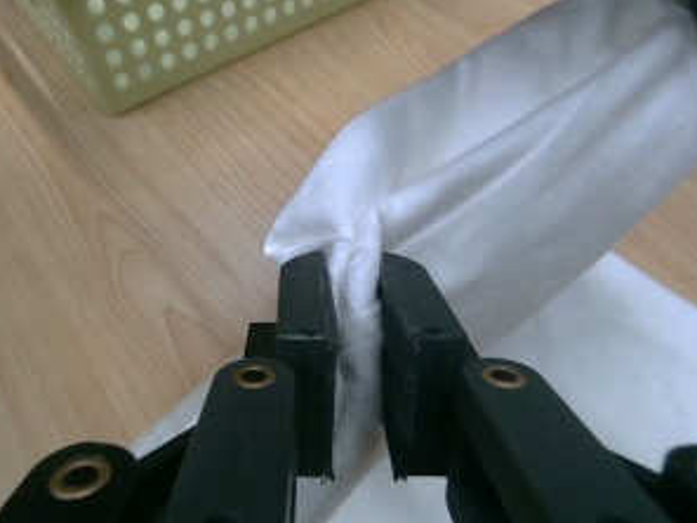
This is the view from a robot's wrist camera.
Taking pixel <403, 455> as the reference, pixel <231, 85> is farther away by 0.238 meters.
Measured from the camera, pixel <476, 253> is 0.136 meters away.
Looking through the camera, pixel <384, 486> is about 0.192 meters away.
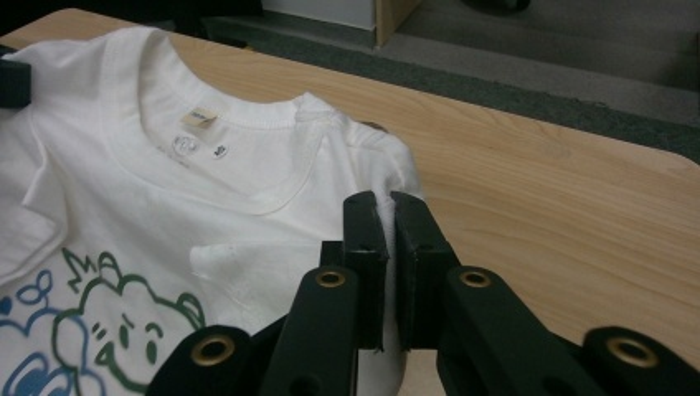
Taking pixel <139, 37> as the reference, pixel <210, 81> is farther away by 0.191 meters.
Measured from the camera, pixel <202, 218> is 0.140 meters away.
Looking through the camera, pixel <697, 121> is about 1.116 meters away.
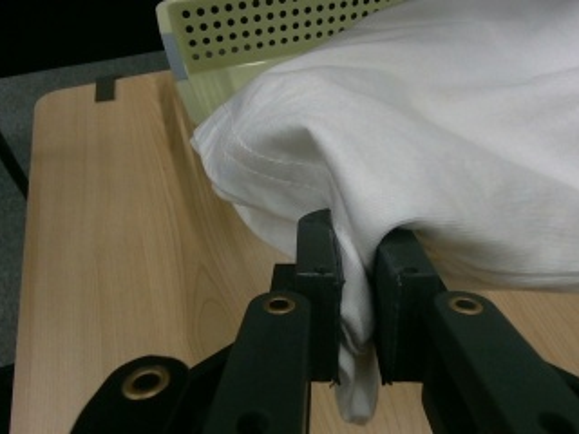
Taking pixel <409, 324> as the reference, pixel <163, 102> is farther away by 0.359 meters.
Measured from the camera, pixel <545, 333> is 0.264 meters away.
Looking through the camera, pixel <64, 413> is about 0.247 meters away.
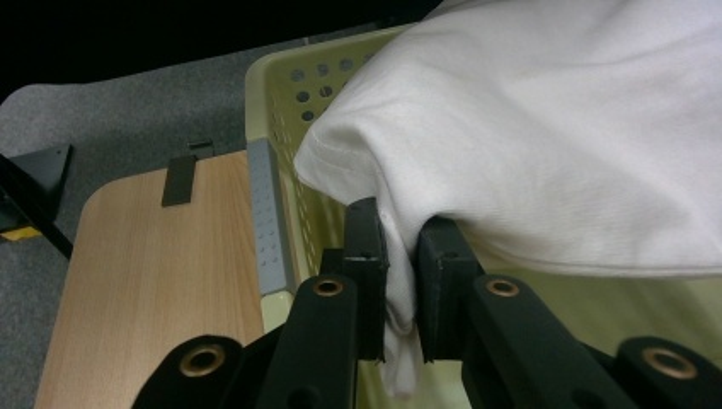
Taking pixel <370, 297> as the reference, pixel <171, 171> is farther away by 0.201 meters.
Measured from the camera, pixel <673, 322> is 0.199 meters away.
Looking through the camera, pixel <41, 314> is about 0.887 meters away.
